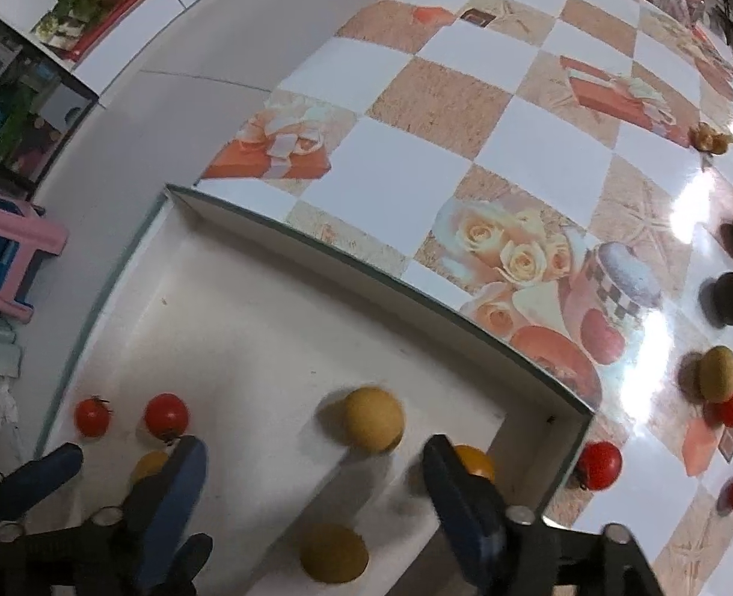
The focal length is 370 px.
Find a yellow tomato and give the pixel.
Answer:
(472, 463)

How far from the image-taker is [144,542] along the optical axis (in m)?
0.055

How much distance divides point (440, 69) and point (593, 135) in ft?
0.322

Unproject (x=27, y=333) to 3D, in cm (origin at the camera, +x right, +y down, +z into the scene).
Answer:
(-117.7, 8.0, 89.1)

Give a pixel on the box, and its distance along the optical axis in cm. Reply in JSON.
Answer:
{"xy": [272, 337], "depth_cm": 16.3}

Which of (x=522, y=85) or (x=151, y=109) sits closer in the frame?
(x=522, y=85)

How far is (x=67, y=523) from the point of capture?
14.7 cm

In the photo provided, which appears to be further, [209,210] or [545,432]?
[209,210]

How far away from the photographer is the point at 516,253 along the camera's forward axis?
161mm

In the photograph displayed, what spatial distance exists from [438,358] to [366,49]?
20.0 cm

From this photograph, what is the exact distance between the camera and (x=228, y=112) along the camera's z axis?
0.964 m

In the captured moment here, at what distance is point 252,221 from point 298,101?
10.3 cm

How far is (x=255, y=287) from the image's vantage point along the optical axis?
0.561 feet

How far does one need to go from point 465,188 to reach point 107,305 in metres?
0.186

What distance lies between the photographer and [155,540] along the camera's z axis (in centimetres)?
6.0

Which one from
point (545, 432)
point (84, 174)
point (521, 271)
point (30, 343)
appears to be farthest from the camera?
point (84, 174)

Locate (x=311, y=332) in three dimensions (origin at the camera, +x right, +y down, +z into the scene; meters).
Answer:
(-0.024, 0.015, 0.161)

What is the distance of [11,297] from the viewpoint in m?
0.825

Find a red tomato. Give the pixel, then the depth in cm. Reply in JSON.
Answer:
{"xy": [600, 464], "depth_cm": 11.8}

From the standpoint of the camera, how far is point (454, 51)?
198 millimetres
